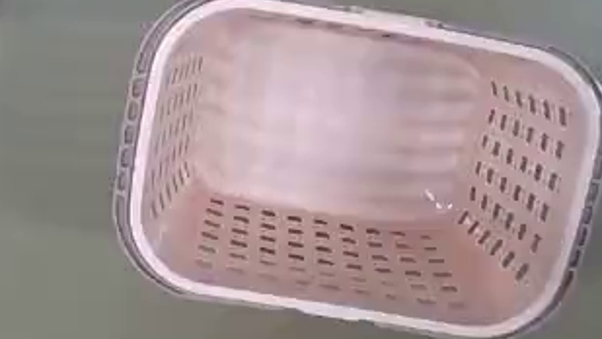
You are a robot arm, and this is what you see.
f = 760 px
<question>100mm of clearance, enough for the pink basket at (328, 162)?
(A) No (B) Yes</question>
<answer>A</answer>
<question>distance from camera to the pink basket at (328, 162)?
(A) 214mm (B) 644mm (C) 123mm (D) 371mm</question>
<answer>B</answer>
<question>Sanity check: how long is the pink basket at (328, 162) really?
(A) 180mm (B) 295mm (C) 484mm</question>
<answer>B</answer>
